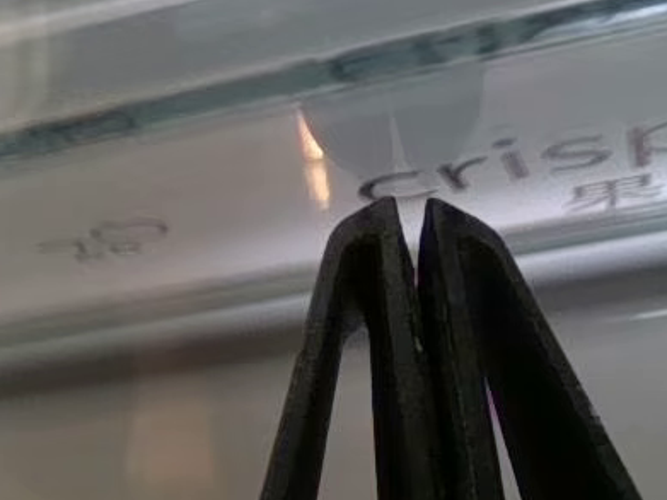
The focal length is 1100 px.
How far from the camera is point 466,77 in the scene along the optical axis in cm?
16.6

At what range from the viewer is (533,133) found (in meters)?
0.178

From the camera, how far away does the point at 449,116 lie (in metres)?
0.174

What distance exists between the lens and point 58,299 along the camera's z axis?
0.217 metres

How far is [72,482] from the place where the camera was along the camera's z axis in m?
0.229

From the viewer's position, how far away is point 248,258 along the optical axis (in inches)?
8.11

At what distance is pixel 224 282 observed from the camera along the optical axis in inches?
8.35

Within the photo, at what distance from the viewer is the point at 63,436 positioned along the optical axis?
232mm
